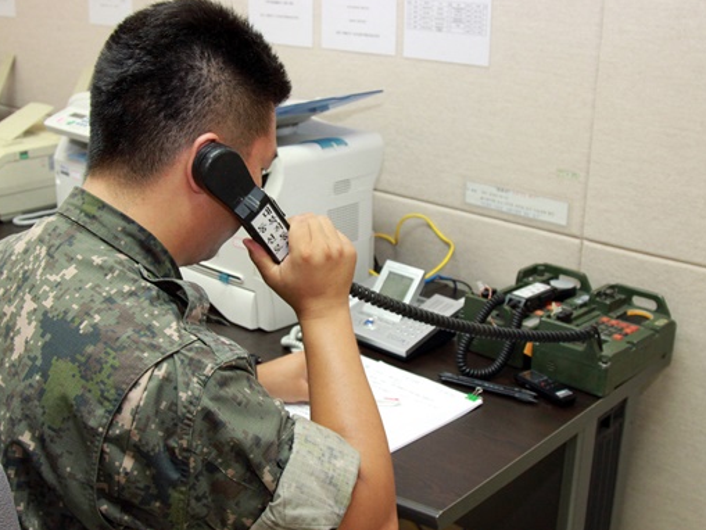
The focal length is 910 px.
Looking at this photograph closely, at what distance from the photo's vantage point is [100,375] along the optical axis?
0.91 m

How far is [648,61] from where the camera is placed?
1.68 m

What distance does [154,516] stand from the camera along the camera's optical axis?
3.08 feet

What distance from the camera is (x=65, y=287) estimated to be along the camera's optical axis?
99 centimetres

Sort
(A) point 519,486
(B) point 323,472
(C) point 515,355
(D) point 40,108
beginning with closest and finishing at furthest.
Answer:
1. (B) point 323,472
2. (C) point 515,355
3. (A) point 519,486
4. (D) point 40,108

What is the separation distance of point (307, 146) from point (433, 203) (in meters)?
0.40

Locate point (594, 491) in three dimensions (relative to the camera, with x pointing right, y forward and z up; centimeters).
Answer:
(47, 180, -45)

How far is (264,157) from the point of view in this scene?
46.8 inches

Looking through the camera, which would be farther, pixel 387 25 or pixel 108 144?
pixel 387 25

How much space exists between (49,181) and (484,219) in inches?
49.2

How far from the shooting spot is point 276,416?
1002 millimetres

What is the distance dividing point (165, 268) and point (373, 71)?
1136mm

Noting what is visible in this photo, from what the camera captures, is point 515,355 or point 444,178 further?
point 444,178

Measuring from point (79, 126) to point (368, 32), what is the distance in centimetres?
72

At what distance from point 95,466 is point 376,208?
1.37 meters

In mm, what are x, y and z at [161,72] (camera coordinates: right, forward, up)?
(-224, 1066, 225)

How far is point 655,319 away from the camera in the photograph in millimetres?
1741

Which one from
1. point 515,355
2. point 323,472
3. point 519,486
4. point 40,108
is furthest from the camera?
point 40,108

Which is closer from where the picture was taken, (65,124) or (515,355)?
(515,355)

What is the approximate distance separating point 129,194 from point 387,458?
44 centimetres

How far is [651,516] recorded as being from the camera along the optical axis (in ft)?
6.44

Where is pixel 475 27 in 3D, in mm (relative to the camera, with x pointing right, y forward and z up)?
(254, 1892, 494)

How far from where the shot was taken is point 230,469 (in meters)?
0.94
